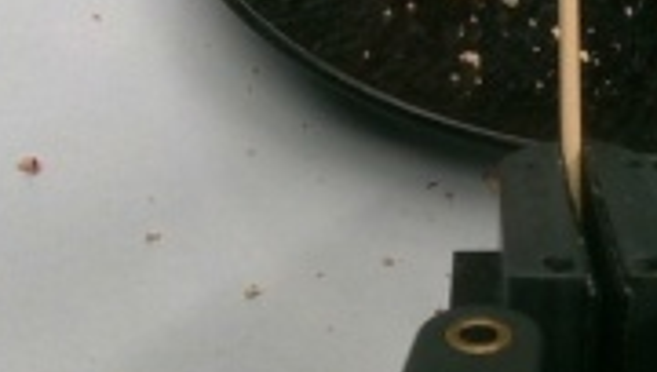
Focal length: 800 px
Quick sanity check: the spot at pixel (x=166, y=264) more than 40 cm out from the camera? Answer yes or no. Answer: no
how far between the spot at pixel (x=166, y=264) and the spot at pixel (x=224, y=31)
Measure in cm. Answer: 6.9 cm
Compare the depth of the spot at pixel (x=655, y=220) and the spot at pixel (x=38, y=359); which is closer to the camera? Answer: the spot at pixel (x=655, y=220)
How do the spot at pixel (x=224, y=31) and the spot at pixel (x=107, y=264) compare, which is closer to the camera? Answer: the spot at pixel (x=107, y=264)
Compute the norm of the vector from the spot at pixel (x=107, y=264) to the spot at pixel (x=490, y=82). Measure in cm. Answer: 8.6 cm
